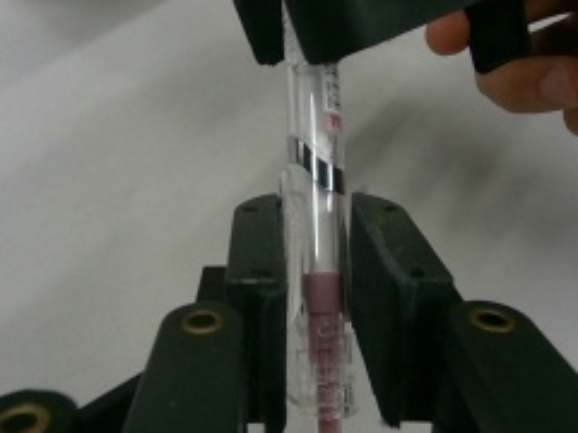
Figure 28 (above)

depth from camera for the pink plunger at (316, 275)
about 91 mm
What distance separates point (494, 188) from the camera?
about 226 mm
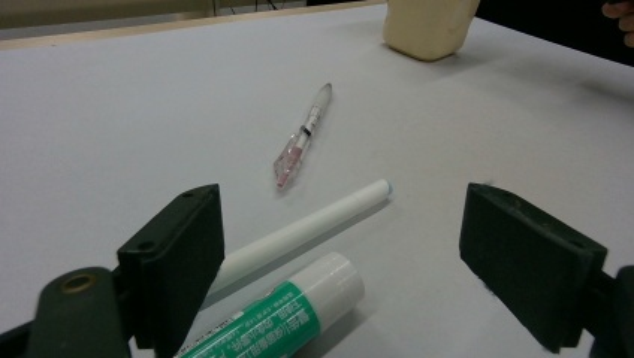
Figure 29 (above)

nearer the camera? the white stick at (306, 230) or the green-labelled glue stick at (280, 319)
the green-labelled glue stick
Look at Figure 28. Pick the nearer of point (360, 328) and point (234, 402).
point (234, 402)
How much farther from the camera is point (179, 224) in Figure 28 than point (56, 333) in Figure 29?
133 mm
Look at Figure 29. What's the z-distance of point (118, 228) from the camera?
about 170 mm
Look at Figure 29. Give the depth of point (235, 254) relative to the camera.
about 155 mm
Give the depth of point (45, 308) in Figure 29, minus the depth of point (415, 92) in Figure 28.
-197 mm
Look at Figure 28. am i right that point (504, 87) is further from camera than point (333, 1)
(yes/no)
yes
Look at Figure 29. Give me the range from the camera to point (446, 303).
about 155 mm
